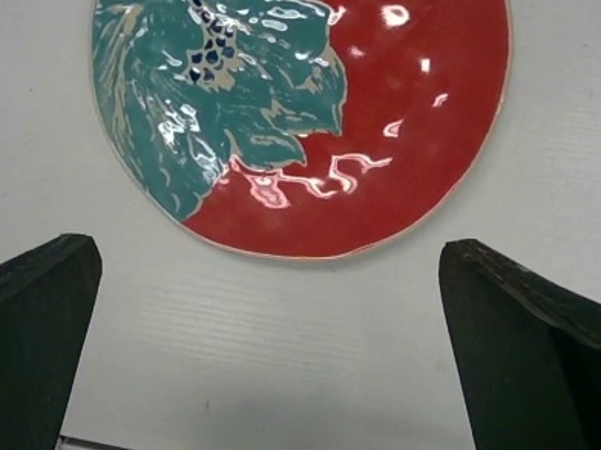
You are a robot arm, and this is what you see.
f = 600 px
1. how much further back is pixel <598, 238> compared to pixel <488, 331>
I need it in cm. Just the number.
20.2
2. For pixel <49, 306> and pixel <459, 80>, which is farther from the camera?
pixel <459, 80>
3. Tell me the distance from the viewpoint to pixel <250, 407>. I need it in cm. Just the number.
34.9
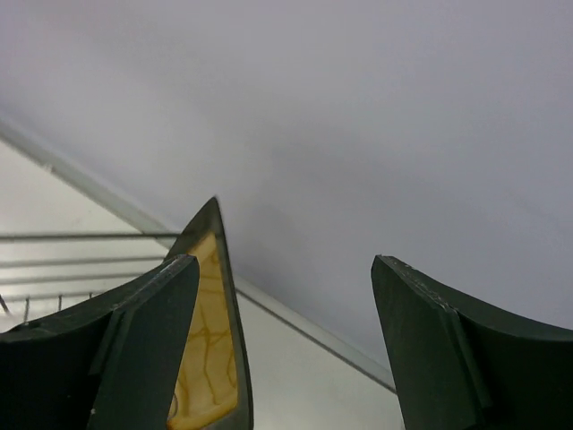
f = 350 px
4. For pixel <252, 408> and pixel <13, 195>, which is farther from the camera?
pixel <13, 195>
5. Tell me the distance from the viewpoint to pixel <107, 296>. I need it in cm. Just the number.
9.7
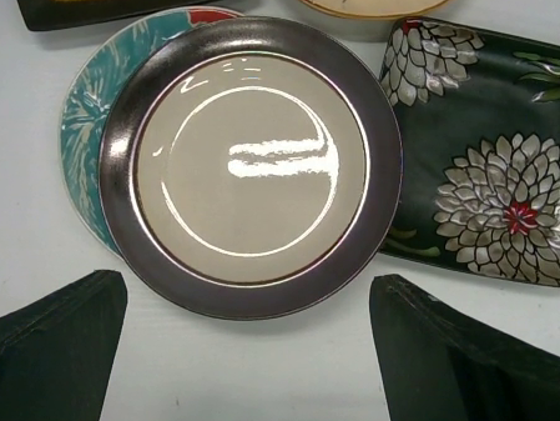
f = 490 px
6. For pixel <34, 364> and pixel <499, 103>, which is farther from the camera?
pixel <499, 103>
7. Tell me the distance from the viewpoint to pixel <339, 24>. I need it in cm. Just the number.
41.7
